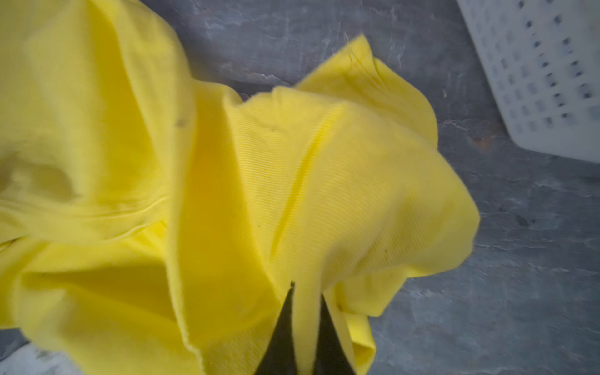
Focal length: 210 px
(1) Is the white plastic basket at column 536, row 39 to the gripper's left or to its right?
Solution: In this image, the white plastic basket at column 536, row 39 sits on the gripper's right.
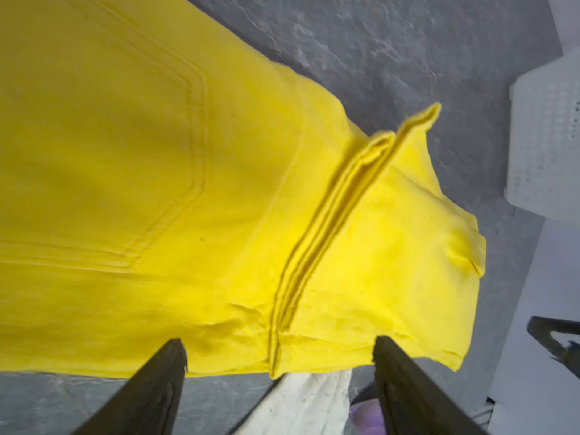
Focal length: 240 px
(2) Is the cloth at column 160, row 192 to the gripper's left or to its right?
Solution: In this image, the cloth at column 160, row 192 sits on the gripper's left.
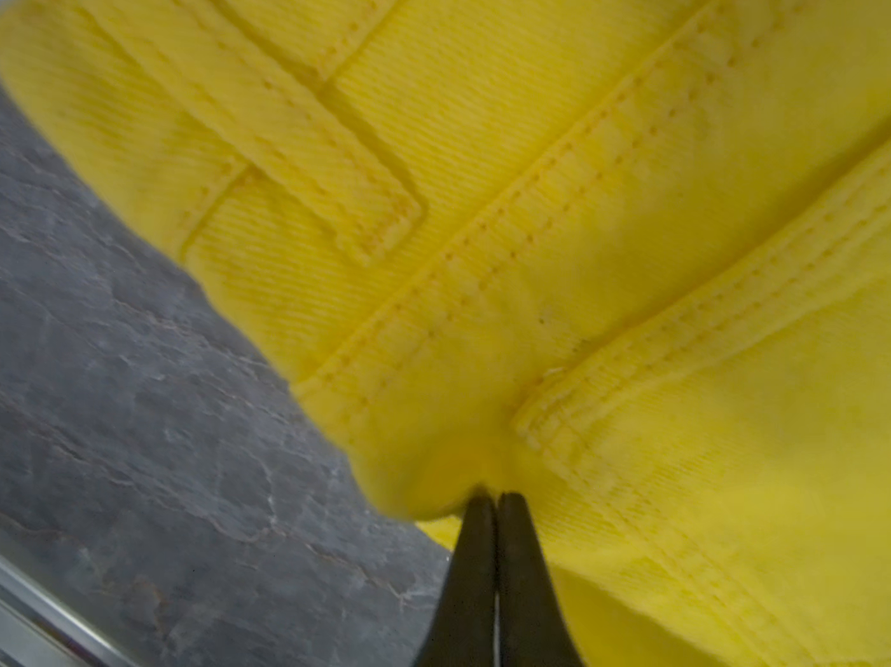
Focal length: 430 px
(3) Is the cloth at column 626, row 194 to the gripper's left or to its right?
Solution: In this image, the cloth at column 626, row 194 sits on the gripper's right.
